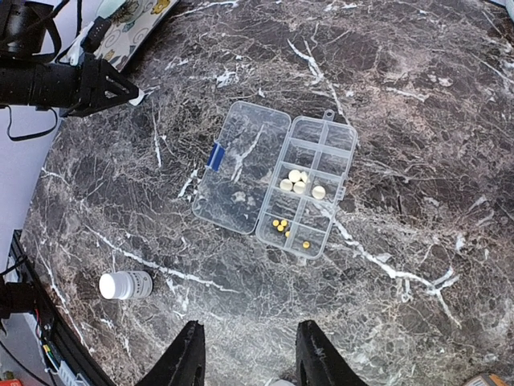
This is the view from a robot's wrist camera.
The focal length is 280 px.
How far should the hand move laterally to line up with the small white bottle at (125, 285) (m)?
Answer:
left by 0.14 meters
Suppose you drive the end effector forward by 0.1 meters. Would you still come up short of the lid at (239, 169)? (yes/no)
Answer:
yes
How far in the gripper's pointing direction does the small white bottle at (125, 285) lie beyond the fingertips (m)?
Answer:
roughly 0.14 meters
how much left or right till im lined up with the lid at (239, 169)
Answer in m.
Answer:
left by 0.01 meters
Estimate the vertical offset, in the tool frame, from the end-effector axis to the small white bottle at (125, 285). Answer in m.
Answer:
down by 0.12 meters
